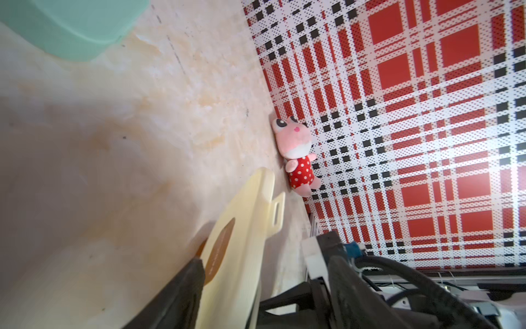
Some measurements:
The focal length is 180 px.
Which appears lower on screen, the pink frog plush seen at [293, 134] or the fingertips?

the fingertips

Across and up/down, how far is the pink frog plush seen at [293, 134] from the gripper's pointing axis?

0.07 m right and 0.06 m down

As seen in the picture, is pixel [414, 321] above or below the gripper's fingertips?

below

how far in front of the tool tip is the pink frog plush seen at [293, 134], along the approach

0.37 m

